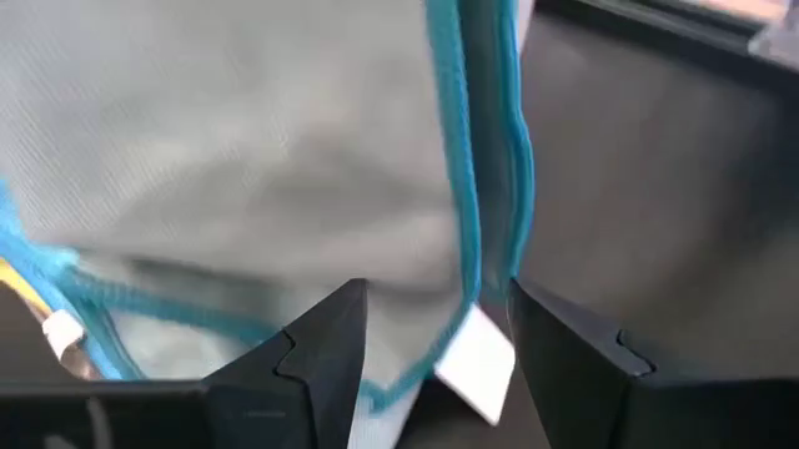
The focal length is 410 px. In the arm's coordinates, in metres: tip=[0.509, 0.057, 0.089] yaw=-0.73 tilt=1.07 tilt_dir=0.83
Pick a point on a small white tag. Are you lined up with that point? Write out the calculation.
Small white tag: at (63, 329)
Where the gripper would land if it went straight down: (422, 404)
Error right in the image ≈ -0.147 m
Error up in the image ≈ 0.017 m
Image right, in the arm's axes = (cos(yaw), sin(yaw)) = (cos(-0.73), sin(-0.73)) = (0.745, -0.667)
Image up, in the arm's axes = (-sin(yaw), cos(yaw)) = (0.667, 0.745)
Move = error right × image right + error up × image up = -0.147 × (0.745, -0.667) + 0.017 × (0.667, 0.745) = (-0.098, 0.111) m
Goal = tip + move = (0.509, 0.057) + (-0.098, 0.111) = (0.411, 0.168) m
Length of the move = √((-0.098)² + 0.111²) = 0.148 m
Lined up (within 0.02 m)? 0.148 ≥ 0.02, so no
